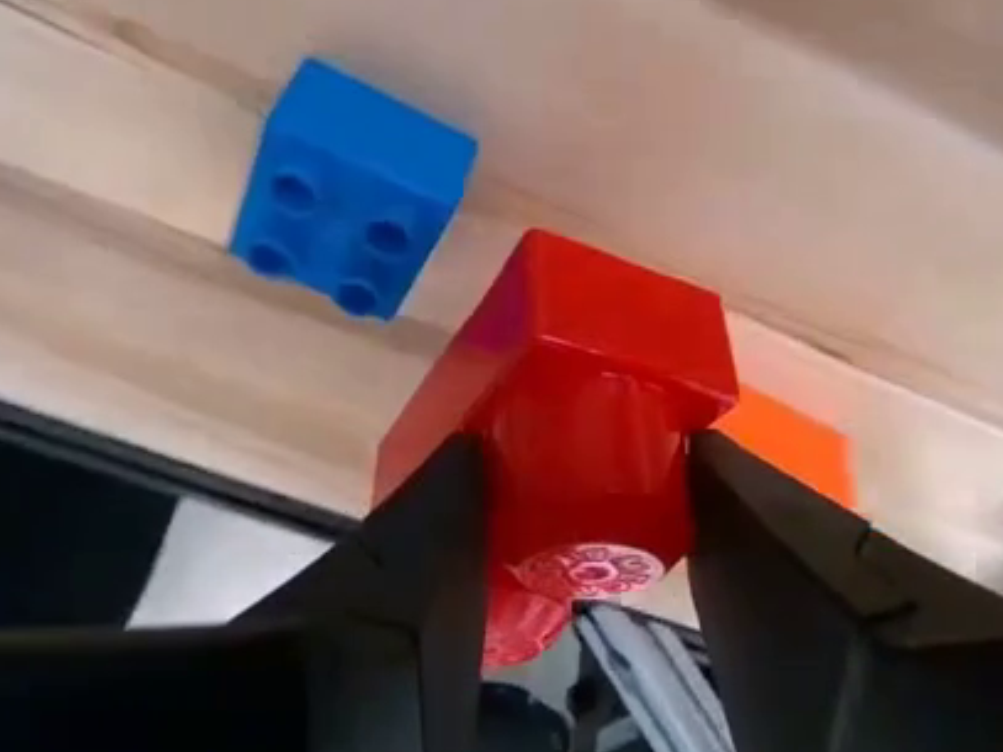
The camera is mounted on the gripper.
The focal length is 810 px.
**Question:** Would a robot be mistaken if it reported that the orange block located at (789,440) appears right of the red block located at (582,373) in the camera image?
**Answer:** no

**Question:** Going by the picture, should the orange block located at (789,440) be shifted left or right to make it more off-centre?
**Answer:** right

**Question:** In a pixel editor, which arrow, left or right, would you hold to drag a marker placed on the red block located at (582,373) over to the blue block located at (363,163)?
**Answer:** left

